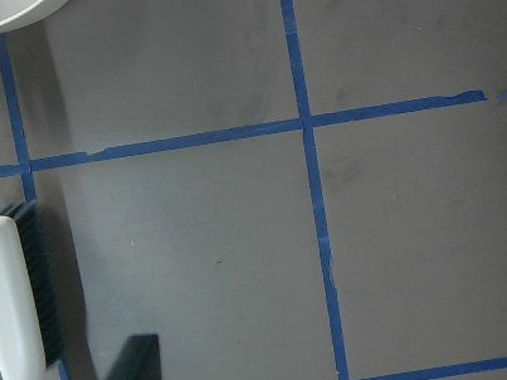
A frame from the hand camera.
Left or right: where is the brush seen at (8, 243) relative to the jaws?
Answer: left
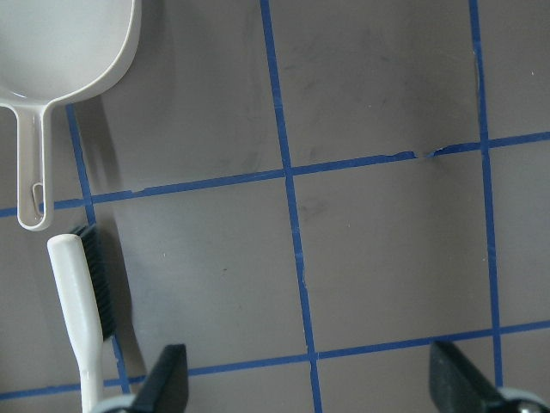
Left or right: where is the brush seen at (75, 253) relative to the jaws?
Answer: left
